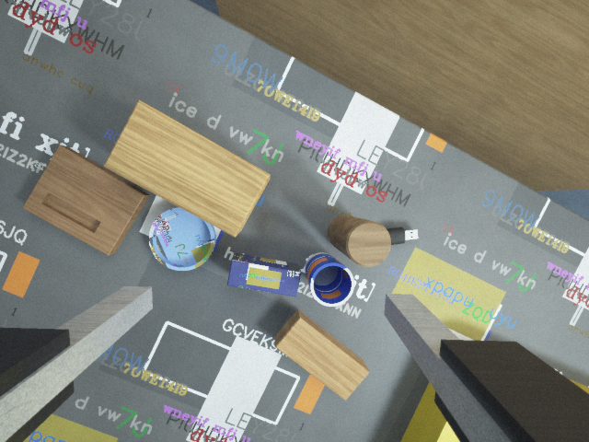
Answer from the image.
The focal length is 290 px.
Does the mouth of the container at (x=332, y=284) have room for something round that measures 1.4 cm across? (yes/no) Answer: Yes
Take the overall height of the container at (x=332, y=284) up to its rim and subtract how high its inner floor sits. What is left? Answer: 4.4 cm
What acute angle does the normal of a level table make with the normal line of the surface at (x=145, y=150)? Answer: 0 degrees
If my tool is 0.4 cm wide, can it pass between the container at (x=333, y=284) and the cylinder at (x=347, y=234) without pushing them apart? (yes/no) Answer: Yes
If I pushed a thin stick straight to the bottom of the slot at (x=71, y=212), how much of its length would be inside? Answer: 0.5 cm
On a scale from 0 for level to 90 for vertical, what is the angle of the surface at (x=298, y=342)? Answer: 0 degrees
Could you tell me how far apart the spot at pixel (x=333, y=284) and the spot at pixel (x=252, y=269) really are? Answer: 7.0 cm
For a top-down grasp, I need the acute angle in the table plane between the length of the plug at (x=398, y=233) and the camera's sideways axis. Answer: 6 degrees
